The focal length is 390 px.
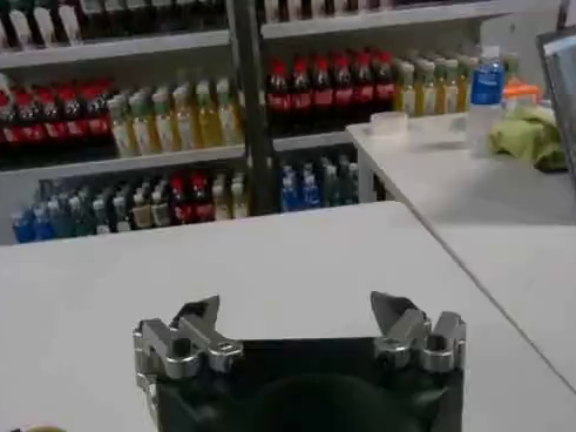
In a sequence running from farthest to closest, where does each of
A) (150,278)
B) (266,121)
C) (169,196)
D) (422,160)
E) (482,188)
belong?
(169,196), (266,121), (422,160), (482,188), (150,278)

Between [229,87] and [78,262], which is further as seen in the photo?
[229,87]

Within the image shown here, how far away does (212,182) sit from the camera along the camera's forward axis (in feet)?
4.783

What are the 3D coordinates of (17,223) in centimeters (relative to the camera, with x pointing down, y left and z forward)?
(2.7, 96.5, 136.8)

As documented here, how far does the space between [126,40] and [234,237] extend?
944 mm

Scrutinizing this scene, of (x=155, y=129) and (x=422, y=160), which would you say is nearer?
(x=422, y=160)

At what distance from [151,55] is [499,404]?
1545 millimetres

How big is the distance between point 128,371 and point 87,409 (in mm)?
44

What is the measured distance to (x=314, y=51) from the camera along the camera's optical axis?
1.488 metres

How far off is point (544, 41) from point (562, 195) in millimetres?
241

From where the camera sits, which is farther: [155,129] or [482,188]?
[155,129]

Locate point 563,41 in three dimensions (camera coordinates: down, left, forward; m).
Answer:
(-0.246, -0.390, 0.549)

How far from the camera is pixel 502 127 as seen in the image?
0.785 meters

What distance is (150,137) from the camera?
51.70 inches

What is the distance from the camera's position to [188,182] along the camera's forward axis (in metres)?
1.412

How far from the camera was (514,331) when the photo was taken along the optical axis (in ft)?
1.174

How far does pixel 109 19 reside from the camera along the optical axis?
1.207 m

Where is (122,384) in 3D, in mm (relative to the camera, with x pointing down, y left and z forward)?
(150, 148, 341)

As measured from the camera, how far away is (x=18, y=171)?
4.217 feet

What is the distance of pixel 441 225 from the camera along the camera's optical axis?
0.556 m

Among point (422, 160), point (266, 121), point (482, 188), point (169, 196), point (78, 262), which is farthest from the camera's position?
point (169, 196)

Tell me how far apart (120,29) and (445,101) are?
108.9 centimetres

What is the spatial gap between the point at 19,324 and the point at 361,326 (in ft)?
1.251
